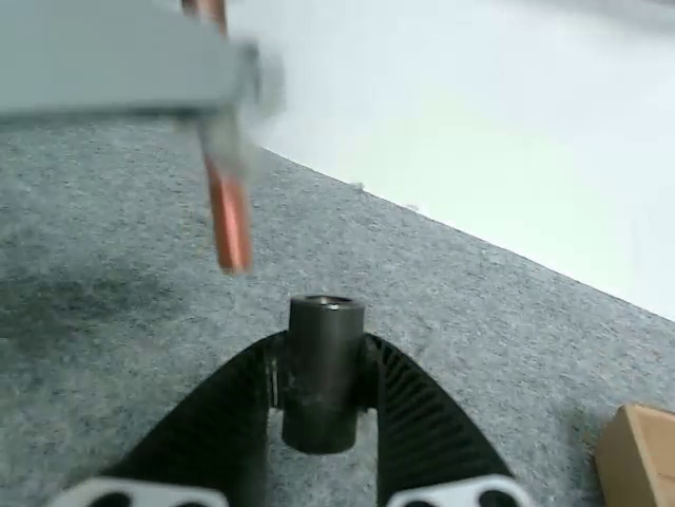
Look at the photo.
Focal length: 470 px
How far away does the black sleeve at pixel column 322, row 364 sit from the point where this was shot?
11 centimetres
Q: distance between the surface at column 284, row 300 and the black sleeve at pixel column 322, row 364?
22 centimetres
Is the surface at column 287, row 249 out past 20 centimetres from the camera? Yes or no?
yes
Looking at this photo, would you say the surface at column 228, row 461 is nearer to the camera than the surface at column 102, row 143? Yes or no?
yes
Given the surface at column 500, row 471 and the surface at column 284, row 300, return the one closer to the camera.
the surface at column 500, row 471
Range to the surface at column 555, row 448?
26 centimetres
